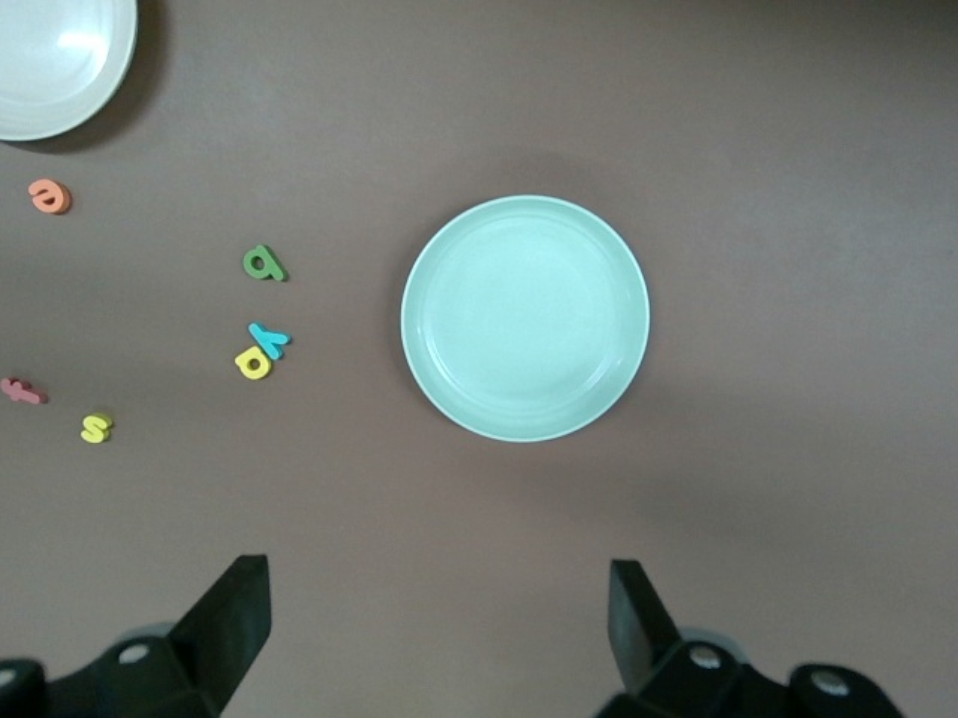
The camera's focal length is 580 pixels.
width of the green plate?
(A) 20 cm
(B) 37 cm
(A) 20 cm
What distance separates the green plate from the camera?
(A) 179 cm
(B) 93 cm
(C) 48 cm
(C) 48 cm
